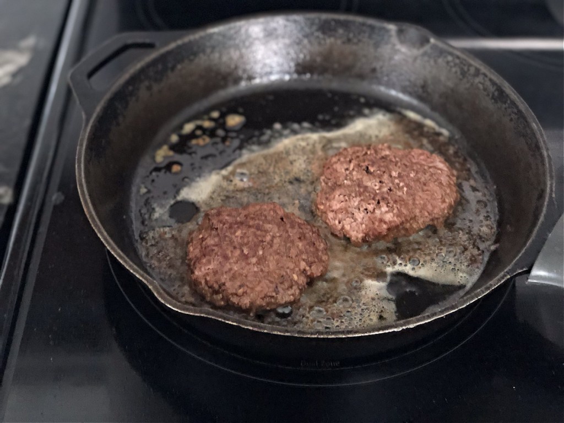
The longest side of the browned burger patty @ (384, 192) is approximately 8.6 cm.
